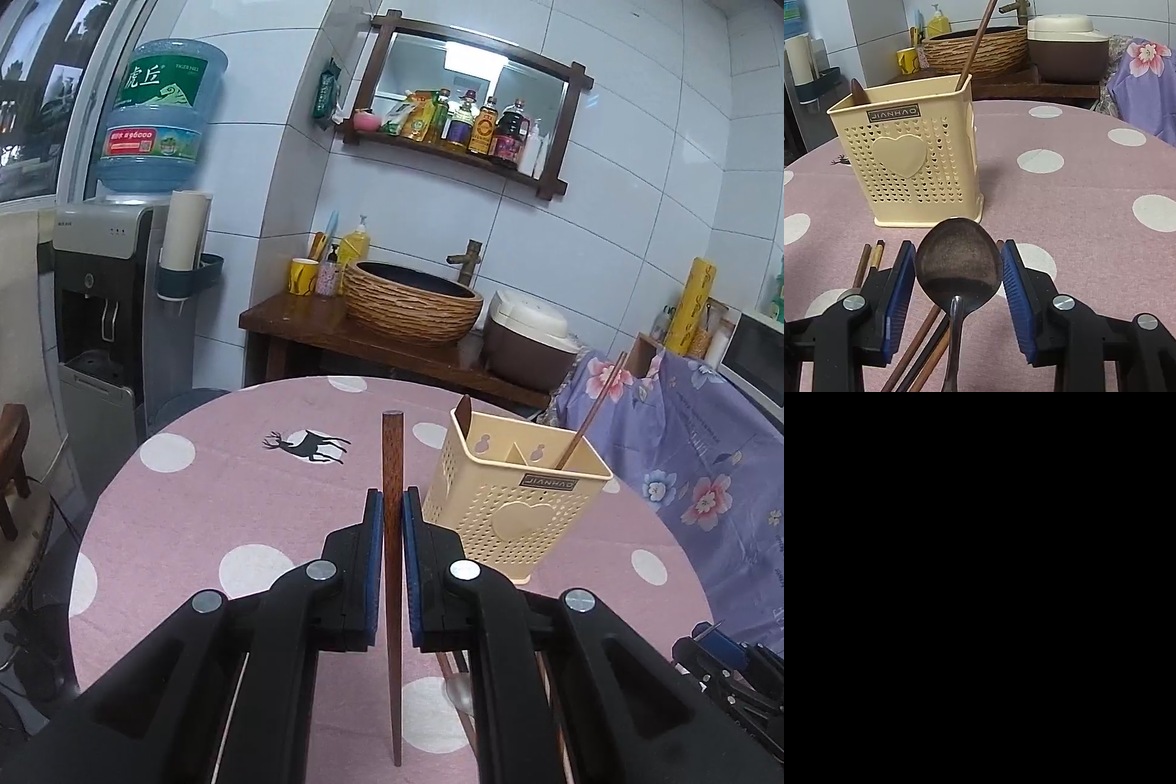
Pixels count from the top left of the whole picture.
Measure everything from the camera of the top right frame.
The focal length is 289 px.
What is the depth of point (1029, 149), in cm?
45.0
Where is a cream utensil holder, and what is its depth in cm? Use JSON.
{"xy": [906, 159], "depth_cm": 28.1}
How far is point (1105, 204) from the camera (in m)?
0.31
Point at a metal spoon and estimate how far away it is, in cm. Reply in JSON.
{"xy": [958, 285], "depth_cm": 10.4}
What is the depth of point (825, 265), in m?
0.30
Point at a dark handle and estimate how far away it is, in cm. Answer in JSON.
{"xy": [857, 90], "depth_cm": 30.7}
